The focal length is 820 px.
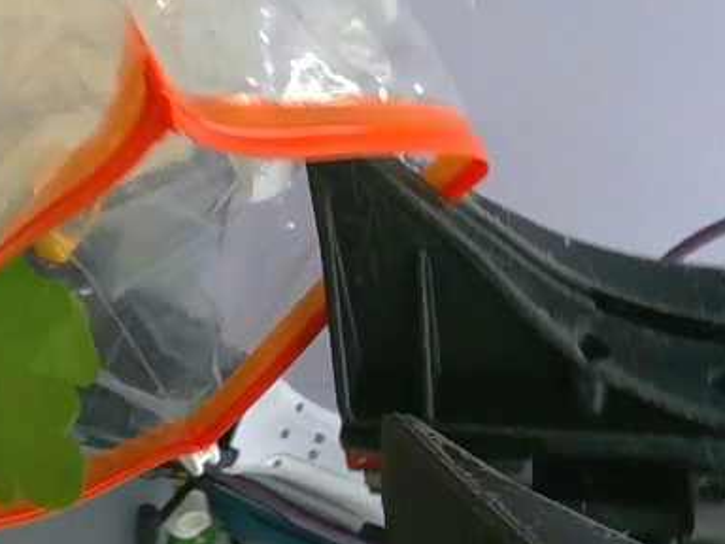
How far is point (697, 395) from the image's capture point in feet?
0.67

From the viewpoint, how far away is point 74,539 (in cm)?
64.1

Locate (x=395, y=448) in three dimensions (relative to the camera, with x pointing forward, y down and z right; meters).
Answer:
(0.136, 0.029, 0.005)

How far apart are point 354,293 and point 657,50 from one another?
0.46 m

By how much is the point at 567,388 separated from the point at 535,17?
0.46m

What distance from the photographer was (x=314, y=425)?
475 mm

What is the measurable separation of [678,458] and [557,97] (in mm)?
455

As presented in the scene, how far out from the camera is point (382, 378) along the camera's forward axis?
0.22 meters

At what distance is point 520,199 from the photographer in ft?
2.16

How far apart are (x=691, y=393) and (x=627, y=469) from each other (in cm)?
2.7

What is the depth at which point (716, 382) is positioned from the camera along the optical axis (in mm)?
210

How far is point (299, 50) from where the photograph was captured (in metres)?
0.15

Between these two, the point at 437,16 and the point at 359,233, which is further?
the point at 437,16

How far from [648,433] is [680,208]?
45.5cm

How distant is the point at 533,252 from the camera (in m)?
0.21

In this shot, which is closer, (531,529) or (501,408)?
(531,529)

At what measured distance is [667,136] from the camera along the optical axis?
24.27 inches

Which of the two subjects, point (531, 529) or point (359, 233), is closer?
point (531, 529)

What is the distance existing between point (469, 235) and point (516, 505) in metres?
0.10

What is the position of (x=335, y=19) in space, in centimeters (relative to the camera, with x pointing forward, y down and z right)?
(15.8, -4.8, -0.6)

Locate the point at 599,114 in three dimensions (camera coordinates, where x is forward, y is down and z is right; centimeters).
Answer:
(62.3, -11.2, 16.4)

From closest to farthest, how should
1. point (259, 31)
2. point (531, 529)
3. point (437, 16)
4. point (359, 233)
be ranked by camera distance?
point (531, 529) < point (259, 31) < point (359, 233) < point (437, 16)

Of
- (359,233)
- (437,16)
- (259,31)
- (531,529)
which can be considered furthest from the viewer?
(437,16)
